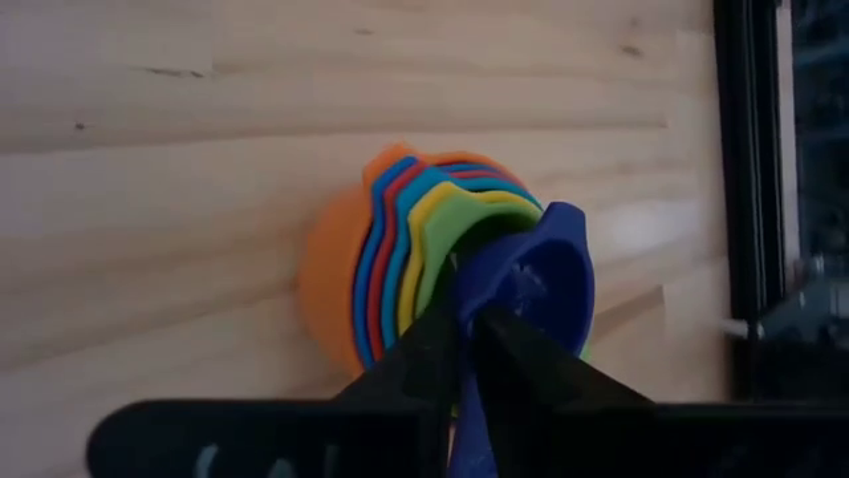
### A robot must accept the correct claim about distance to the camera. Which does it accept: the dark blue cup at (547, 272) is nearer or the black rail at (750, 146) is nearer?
the dark blue cup is nearer

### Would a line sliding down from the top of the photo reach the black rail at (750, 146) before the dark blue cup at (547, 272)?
yes

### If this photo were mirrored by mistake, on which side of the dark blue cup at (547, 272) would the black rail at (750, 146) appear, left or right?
left

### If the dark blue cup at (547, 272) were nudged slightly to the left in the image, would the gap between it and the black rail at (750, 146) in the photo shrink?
no

